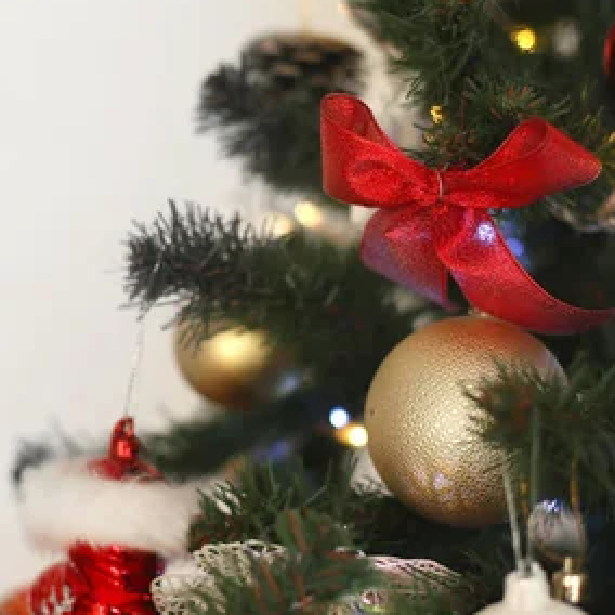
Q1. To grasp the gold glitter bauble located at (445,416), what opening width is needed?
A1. About 6.9 centimetres.

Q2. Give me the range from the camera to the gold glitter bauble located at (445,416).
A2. About 58.5 centimetres.

